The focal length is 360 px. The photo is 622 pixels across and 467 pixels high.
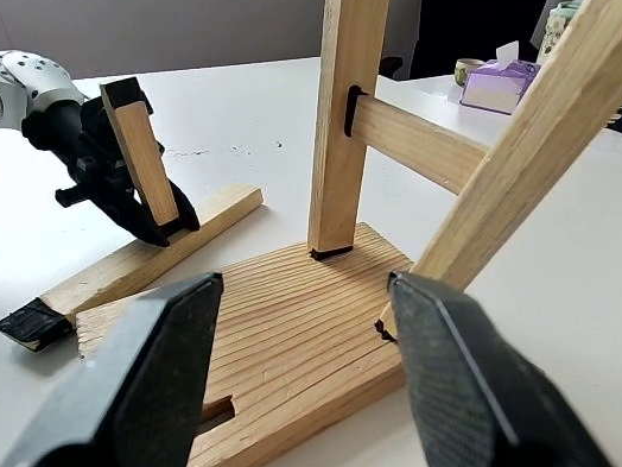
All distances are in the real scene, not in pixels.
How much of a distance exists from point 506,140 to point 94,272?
10.76 inches

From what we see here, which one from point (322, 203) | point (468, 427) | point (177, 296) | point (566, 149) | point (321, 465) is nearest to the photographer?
point (468, 427)

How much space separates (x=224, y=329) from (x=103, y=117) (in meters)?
0.194

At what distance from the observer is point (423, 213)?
1.205 ft

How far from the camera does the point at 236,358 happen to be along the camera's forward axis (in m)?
0.196

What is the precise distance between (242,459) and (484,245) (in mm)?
146

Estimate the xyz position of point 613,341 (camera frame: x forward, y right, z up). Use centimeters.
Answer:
(23.8, 20.8, -7.4)

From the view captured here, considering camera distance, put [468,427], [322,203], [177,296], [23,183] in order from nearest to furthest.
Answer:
1. [468,427]
2. [177,296]
3. [322,203]
4. [23,183]

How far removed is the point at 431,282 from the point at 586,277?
0.281 metres

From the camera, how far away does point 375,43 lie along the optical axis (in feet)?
0.692

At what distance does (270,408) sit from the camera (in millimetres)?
174

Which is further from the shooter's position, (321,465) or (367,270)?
(367,270)

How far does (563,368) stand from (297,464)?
0.580 ft

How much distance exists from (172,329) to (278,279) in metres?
0.174

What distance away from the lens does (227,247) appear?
319mm

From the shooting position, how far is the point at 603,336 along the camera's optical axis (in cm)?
24.1

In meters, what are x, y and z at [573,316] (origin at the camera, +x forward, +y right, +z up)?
(0.256, 0.192, -0.061)

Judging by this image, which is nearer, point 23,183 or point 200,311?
point 200,311

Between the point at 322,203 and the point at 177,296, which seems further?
the point at 322,203

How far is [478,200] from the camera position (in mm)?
147

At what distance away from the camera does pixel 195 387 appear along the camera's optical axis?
0.081 meters

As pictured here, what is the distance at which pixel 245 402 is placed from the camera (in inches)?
6.91

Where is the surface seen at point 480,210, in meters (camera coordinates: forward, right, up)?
(0.148, 0.069, 0.009)
